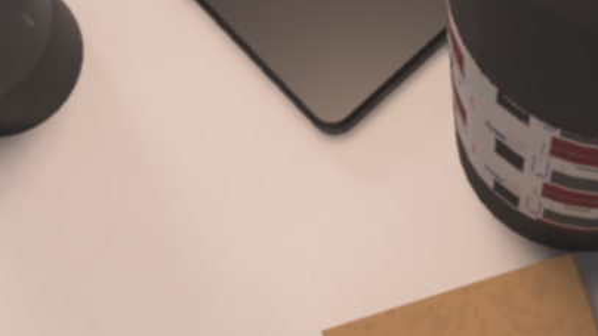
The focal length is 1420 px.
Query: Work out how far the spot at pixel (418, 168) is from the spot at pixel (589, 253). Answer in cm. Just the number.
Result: 6.6
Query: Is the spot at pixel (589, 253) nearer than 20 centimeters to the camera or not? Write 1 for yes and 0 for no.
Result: 0
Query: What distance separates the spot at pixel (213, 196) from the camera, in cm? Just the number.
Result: 49.9
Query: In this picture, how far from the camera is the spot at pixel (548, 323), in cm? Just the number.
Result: 44.7
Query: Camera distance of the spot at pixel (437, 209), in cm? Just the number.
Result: 48.8
